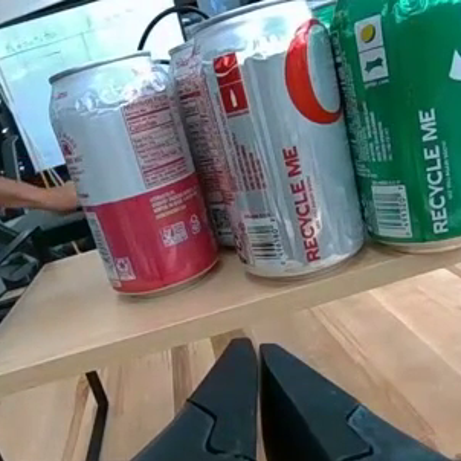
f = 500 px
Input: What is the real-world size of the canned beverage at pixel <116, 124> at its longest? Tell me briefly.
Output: My estimate is 4.6 inches.
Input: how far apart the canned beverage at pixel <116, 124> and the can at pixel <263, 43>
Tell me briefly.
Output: About 3.1 inches.
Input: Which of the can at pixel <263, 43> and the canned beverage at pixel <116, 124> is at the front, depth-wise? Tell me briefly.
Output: The can is nearer the lens.
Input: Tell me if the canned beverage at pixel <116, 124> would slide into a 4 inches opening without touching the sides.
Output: yes
